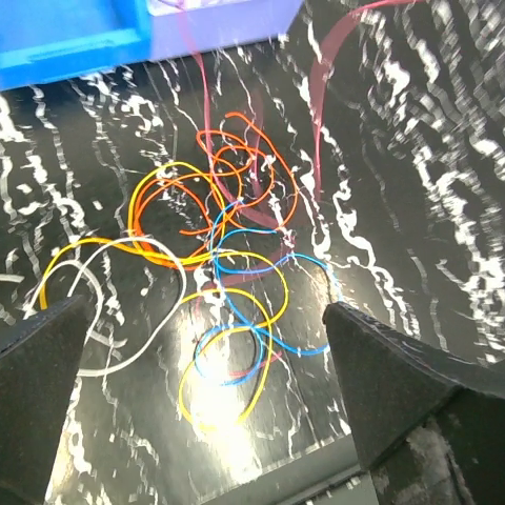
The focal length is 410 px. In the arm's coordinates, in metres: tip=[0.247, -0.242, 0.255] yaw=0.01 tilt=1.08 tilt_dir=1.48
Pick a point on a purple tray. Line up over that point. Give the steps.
Purple tray: pixel (218, 23)
Going straight down, the gripper lands at: (159, 329)
Offset right in the picture ≈ 0.044 m
Offset up in the picture ≈ 0.302 m
Picture right, in the arm's axes = (cos(yaw), sin(yaw)) = (cos(0.01), sin(0.01)) = (1.000, 0.010)
Picture up, in the arm's axes = (-sin(yaw), cos(yaw)) = (-0.010, 1.000)
Move = offset right · picture right + offset up · picture up = 0.044 · (1.000, 0.010) + 0.302 · (-0.010, 1.000) = (0.041, 0.302) m
New position = tip + move = (0.247, -0.242) + (0.041, 0.302) = (0.288, 0.060) m
Length of the move = √(0.041² + 0.302²) = 0.305 m
Lined up before moving (within 0.02 m)? 0.305 ≥ 0.02, so no
